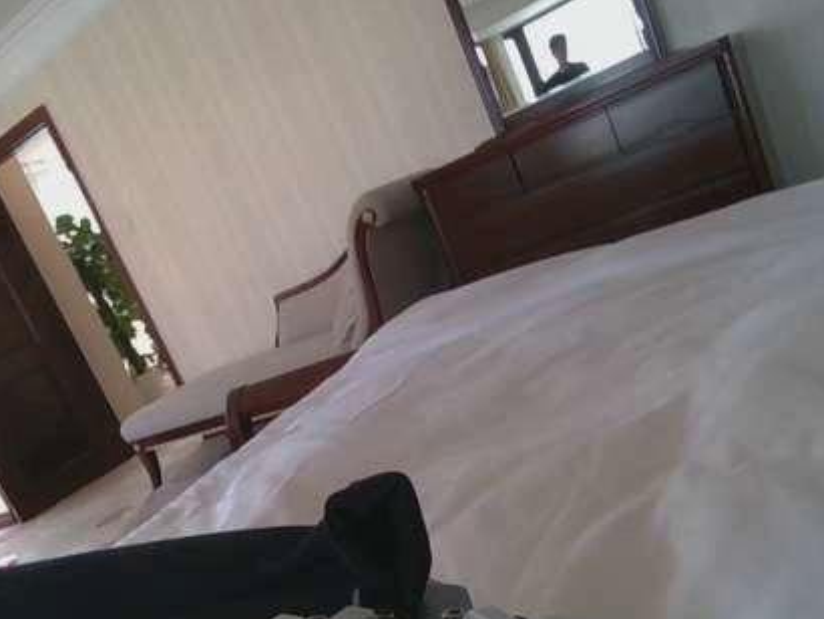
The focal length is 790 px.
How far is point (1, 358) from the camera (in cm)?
475.6
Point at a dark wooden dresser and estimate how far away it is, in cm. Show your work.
Location: (662, 149)
Endpoints: (432, 219), (750, 113)
Size in the image = √((750 - 432)² + (219 - 113)²) = 335 px
Real size ≈ 112.2 cm
Distance = focal length · real size / size in the image = 790 · 112.2 / 335 = 264.6 cm
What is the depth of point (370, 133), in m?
3.498
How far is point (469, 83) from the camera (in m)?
3.208
